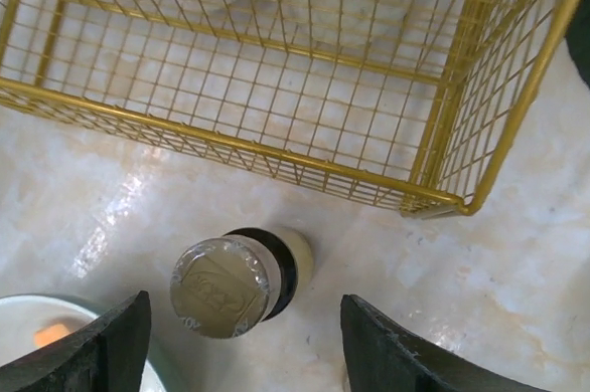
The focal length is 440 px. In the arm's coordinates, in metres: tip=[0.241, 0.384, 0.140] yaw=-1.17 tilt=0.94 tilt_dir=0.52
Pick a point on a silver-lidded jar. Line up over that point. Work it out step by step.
Silver-lidded jar: pixel (243, 271)
Going straight down, the gripper lands at: (245, 304)
Gap right in the image ≈ 0.006 m
Gap up in the image ≈ 0.012 m
Image right, in the arm's axes = (cos(yaw), sin(yaw)) = (cos(-1.17), sin(-1.17)) = (0.390, -0.921)
Image up, in the arm's axes = (-sin(yaw), cos(yaw)) = (0.921, 0.390)
Move = gap right × image right + gap up × image up = 0.006 × (0.390, -0.921) + 0.012 × (0.921, 0.390) = (0.013, -0.001) m
Target = tip + move = (0.241, 0.384) + (0.013, -0.001) = (0.254, 0.383) m
Length of the move = √(0.013² + (-0.001)²) = 0.013 m
Lined up before moving (within 0.02 m)? 0.013 < 0.02, so yes
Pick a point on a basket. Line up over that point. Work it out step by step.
Basket: pixel (358, 98)
Going straight down, the gripper lands at: (245, 304)
Gap right in the image ≈ 0.048 m
Gap up in the image ≈ 0.114 m
Image right, in the arm's axes = (cos(yaw), sin(yaw)) = (cos(-1.17), sin(-1.17)) = (0.390, -0.921)
Image up, in the arm's axes = (-sin(yaw), cos(yaw)) = (0.921, 0.390)
Move = gap right × image right + gap up × image up = 0.048 × (0.390, -0.921) + 0.114 × (0.921, 0.390) = (0.124, 0.000) m
Target = tip + move = (0.241, 0.384) + (0.124, 0.000) = (0.365, 0.384) m
Length of the move = √(0.124² + 0.000²) = 0.124 m
Lined up before moving (within 0.02 m)? 0.124 ≥ 0.02, so no
